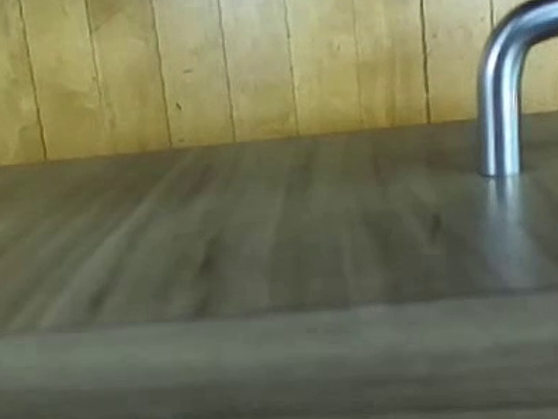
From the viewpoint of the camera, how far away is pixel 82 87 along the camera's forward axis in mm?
923

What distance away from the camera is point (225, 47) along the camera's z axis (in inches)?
35.81

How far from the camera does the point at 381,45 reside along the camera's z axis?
35.51 inches

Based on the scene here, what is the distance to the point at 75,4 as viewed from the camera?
90.9 cm

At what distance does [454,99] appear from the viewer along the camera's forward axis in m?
0.908

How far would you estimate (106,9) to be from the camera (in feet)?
2.979

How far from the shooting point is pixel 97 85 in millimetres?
922

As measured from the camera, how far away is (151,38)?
911mm
